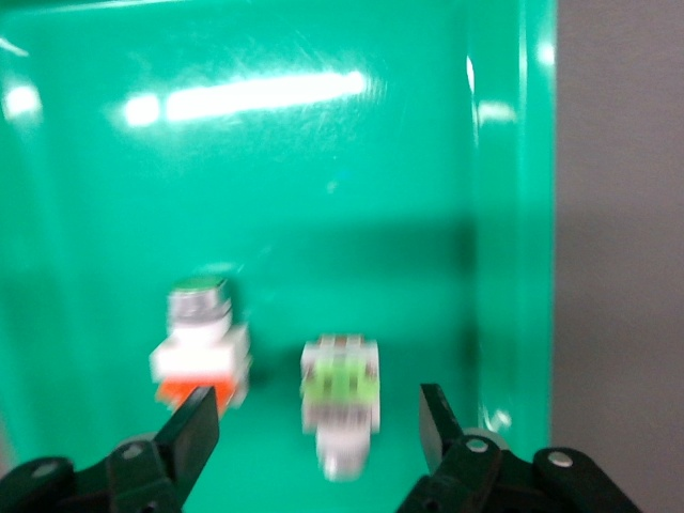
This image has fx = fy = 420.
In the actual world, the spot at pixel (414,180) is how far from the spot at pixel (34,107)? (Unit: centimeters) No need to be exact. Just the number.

19

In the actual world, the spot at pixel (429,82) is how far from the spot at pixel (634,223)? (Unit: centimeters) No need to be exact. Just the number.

12

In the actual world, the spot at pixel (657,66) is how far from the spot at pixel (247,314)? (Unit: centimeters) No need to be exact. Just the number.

23

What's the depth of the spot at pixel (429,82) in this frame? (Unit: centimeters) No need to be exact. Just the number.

19

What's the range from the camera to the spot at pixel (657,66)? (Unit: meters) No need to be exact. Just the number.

0.19

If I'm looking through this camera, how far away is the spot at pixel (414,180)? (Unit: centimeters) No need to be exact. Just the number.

20

